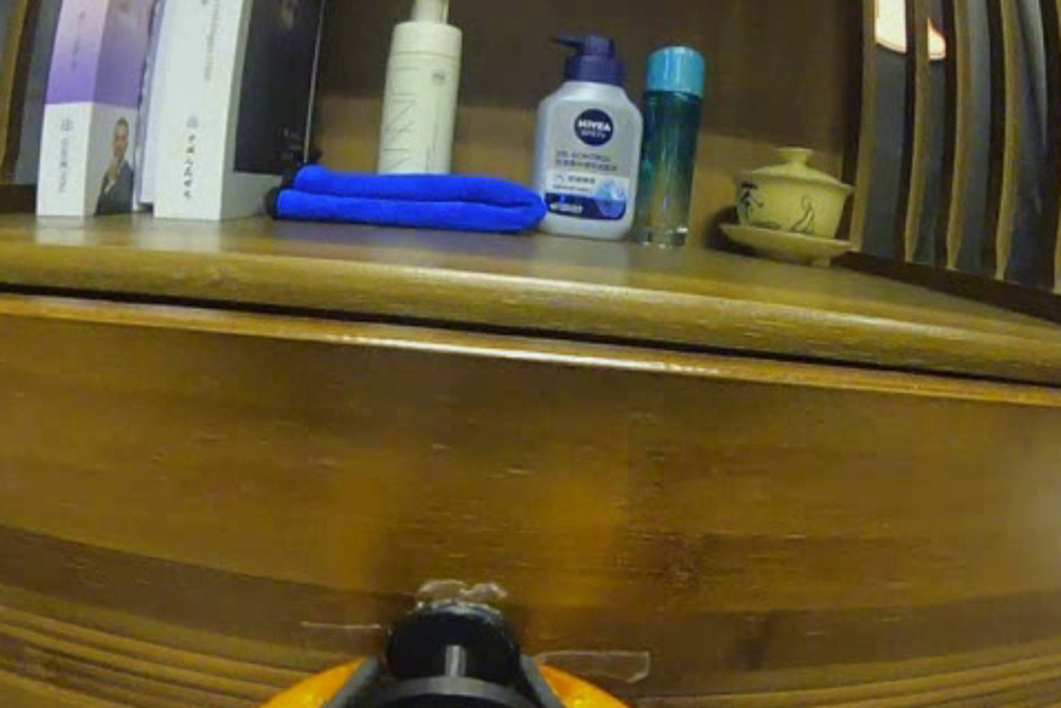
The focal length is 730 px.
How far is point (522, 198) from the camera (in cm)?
35.2
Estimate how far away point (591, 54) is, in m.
0.37
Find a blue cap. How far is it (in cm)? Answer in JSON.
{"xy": [673, 63], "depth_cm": 37.4}
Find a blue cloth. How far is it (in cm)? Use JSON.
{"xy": [456, 203], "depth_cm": 34.9}
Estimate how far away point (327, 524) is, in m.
0.14
